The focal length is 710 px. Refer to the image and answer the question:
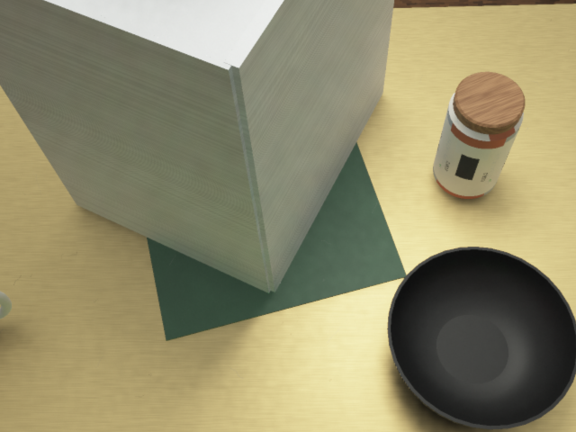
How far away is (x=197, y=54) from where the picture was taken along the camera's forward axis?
42.0cm

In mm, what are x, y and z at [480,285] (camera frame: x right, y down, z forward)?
(191, 69, 708)

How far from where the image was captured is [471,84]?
672 millimetres

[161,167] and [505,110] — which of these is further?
[505,110]

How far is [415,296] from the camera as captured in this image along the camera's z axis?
0.696 meters

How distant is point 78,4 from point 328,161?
332mm

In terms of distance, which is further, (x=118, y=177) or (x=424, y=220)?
(x=424, y=220)

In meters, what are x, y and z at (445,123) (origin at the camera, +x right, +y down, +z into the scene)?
(0.156, -0.091, 0.700)

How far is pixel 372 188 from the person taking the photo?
0.780m

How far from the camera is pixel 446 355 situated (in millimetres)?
689

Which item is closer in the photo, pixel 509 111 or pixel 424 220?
pixel 509 111

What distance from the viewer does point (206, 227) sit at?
2.138 feet

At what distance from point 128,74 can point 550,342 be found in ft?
1.501

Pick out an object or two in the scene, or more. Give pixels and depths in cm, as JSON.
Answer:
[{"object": "jar", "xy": [478, 134], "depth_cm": 66.5}, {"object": "bowl", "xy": [483, 337], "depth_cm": 69.5}]

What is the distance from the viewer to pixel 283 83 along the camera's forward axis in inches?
19.58

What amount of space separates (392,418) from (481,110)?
0.981 feet

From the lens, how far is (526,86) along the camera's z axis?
837 mm

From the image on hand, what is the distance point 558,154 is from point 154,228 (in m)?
0.450
